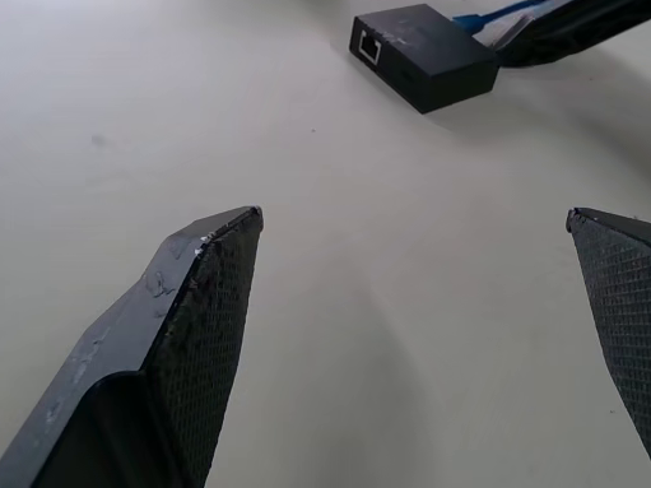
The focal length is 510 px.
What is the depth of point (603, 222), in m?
0.089
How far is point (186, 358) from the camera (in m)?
0.065
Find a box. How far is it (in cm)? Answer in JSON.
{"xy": [424, 59], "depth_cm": 21.1}
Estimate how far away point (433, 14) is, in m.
0.239
